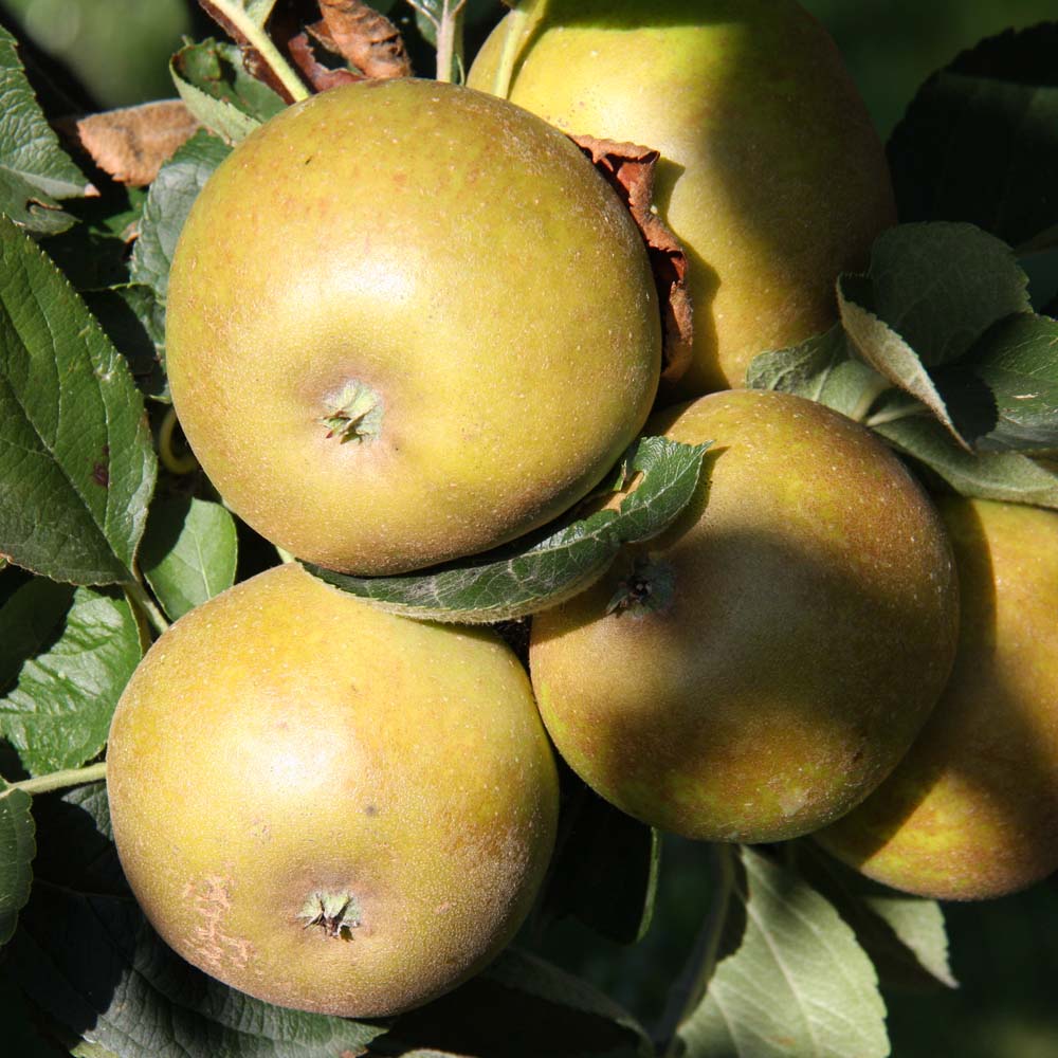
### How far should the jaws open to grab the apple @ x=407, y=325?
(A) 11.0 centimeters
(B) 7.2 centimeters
(B) 7.2 centimeters

